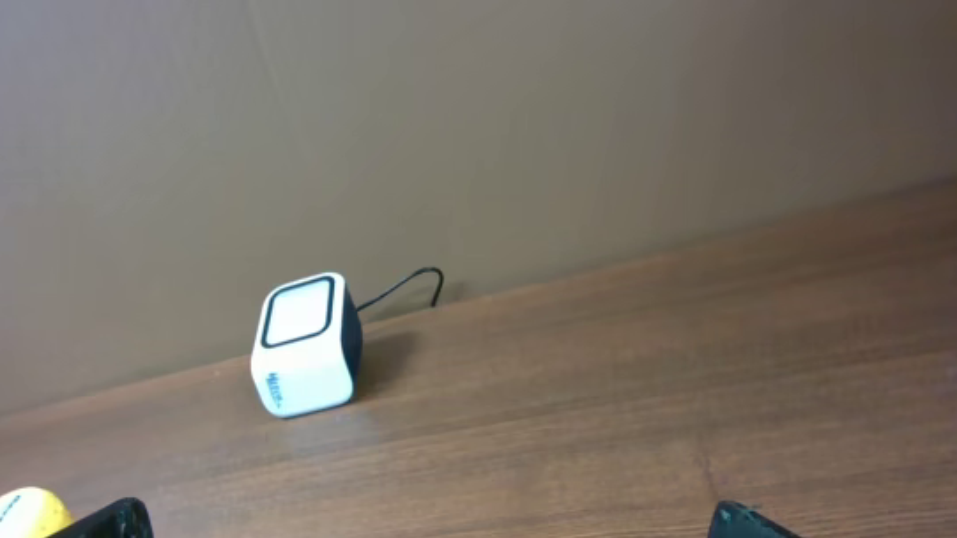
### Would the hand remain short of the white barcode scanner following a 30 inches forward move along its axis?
no

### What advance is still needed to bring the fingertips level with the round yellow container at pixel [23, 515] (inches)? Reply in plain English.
Around 7.3 inches to go.

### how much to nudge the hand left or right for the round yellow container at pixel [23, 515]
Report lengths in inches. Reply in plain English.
My estimate is 9.5 inches to the left.

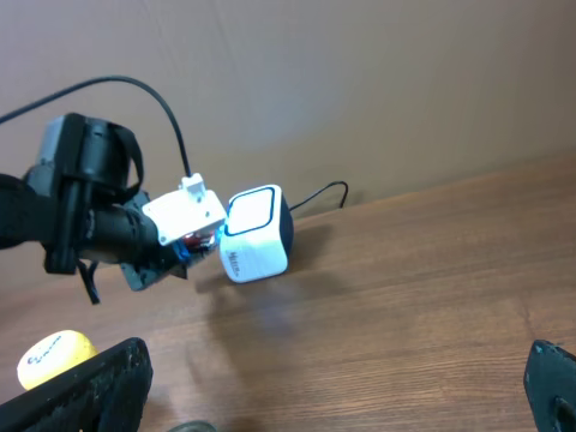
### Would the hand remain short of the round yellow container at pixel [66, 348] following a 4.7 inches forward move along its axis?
yes

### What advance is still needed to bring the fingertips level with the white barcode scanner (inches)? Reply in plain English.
Around 14.9 inches to go.

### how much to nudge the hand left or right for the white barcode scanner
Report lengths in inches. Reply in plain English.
My estimate is 4.2 inches to the left.

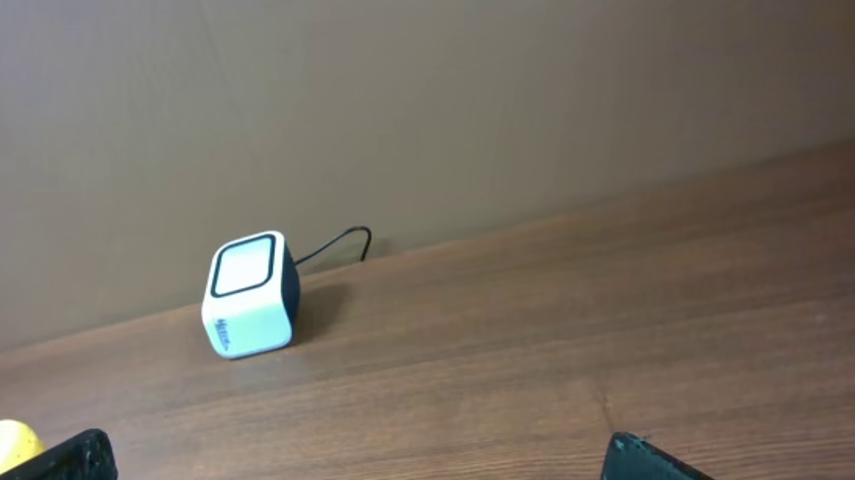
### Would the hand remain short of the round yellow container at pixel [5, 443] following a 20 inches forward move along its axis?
no

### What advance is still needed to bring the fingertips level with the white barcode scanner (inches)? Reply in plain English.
Around 15.3 inches to go.

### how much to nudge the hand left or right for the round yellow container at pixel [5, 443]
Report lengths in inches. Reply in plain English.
My estimate is 9.5 inches to the left.

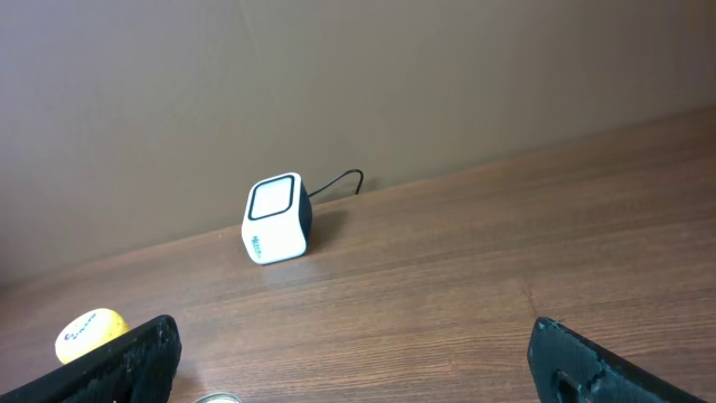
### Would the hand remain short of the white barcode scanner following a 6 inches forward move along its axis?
yes

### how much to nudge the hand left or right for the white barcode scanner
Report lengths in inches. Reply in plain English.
My estimate is 4.2 inches to the left.

